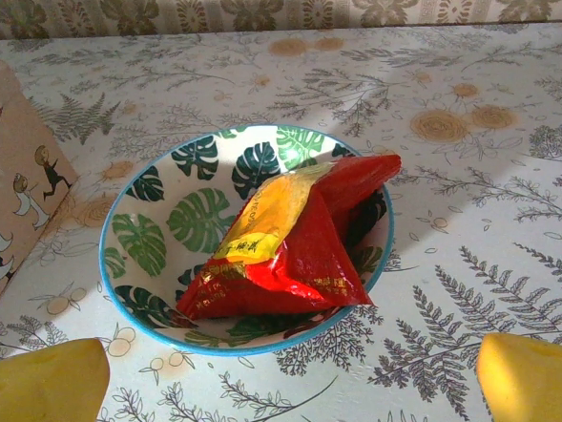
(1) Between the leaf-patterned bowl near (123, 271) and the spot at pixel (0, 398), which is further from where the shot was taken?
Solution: The leaf-patterned bowl near (123, 271).
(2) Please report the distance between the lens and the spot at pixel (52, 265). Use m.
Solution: 0.218m.
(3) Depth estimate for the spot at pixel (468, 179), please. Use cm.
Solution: 23.3cm.
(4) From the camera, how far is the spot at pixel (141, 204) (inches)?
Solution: 7.0in.
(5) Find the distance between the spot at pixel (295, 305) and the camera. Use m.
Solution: 0.140m.
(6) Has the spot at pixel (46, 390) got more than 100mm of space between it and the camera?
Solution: No.
